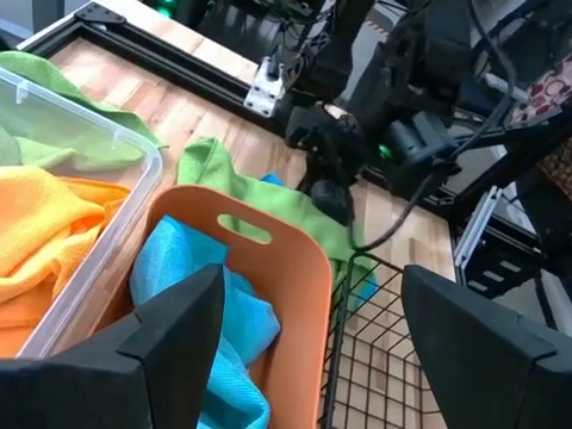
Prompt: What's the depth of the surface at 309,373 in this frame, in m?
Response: 0.325

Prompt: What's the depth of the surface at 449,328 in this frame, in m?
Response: 0.081

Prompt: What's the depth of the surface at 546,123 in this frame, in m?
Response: 0.571

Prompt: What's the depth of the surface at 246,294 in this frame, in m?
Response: 0.403

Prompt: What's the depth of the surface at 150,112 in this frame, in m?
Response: 0.574

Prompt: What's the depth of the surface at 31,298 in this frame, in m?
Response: 0.279

